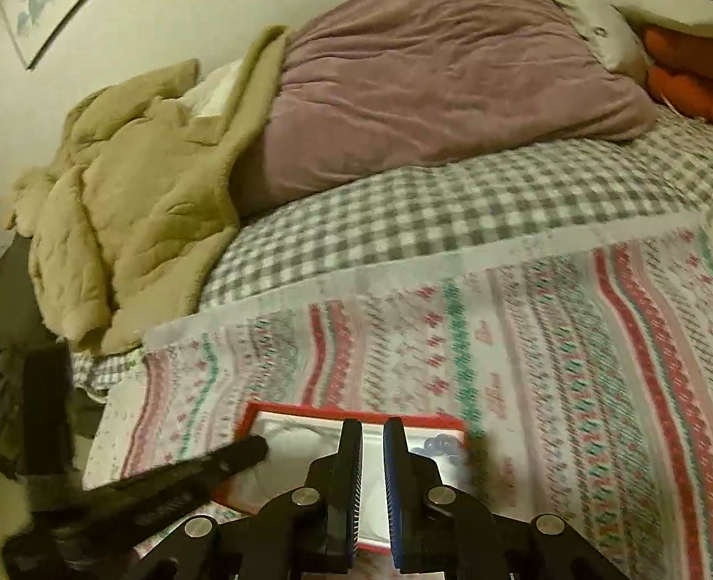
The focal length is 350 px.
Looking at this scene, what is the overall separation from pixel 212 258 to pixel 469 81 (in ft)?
1.676

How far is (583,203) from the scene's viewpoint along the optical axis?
0.337 meters

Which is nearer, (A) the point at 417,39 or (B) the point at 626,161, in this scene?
(B) the point at 626,161

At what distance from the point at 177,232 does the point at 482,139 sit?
0.544m

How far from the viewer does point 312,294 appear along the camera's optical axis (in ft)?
1.280

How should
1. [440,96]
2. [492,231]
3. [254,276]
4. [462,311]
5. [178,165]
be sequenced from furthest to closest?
[178,165] > [440,96] > [254,276] > [492,231] > [462,311]

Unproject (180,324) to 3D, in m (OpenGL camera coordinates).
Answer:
(-0.244, -0.041, -0.440)

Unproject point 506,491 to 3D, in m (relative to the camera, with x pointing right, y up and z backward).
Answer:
(0.106, -0.139, -0.199)

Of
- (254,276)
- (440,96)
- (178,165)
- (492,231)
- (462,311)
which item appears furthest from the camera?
(178,165)

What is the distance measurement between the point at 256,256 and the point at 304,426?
11.44 inches

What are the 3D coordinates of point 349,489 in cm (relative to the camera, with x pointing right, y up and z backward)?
(-0.2, -4.8, -7.6)

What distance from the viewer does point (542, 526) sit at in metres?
0.056

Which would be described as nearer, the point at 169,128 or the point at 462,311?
the point at 462,311

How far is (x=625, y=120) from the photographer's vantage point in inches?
16.79

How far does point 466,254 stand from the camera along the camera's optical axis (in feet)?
1.149

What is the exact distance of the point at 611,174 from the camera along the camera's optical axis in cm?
35.3

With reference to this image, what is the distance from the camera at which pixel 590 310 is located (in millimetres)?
270

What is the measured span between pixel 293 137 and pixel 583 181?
456 mm

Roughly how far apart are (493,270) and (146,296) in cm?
55.3

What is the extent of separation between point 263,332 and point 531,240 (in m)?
0.314

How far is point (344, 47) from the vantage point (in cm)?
55.5

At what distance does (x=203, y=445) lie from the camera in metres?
0.322

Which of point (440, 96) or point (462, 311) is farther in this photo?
point (440, 96)
